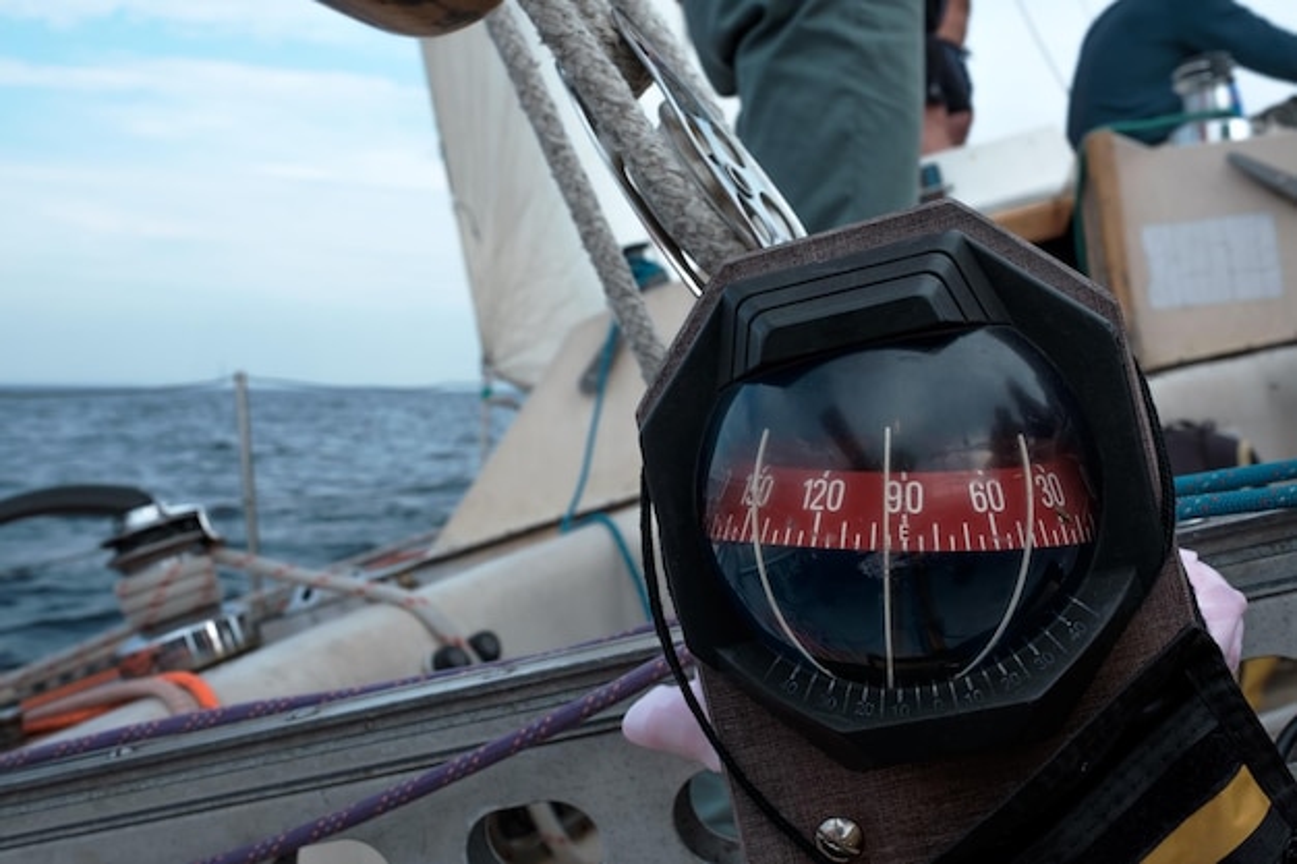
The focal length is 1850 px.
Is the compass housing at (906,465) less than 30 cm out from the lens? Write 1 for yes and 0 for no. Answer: 0
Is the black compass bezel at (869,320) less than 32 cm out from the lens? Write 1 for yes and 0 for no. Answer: 0
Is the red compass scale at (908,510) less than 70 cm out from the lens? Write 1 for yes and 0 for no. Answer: 1
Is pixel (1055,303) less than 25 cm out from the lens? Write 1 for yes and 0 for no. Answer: 0
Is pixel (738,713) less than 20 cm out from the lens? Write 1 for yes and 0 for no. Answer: 0
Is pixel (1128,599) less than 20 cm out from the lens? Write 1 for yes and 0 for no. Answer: 0
